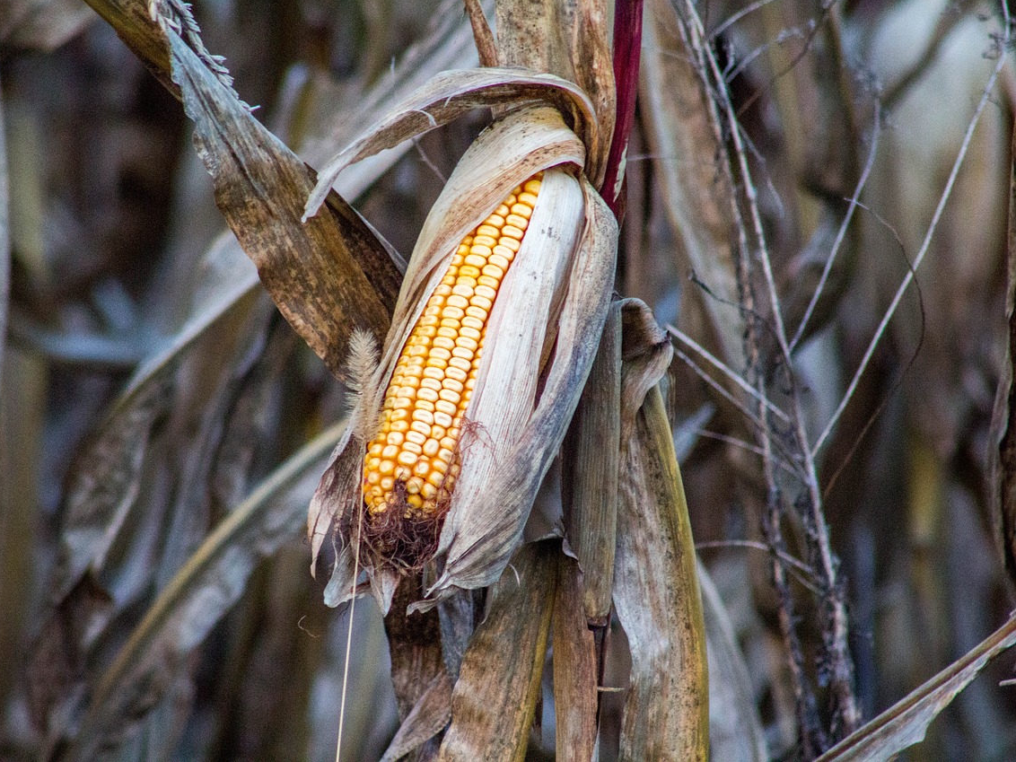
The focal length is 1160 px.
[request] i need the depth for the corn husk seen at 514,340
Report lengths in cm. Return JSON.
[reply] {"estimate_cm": 48.9}
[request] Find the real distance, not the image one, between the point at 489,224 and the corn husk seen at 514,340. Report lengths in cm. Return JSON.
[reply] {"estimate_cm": 5.6}
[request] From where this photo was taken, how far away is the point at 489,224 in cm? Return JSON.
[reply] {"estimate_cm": 50.7}
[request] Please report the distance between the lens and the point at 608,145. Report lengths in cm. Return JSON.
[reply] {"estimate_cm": 53.3}
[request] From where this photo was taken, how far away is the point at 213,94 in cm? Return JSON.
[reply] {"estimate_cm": 51.4}
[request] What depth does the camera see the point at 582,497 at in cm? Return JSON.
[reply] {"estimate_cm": 52.6}
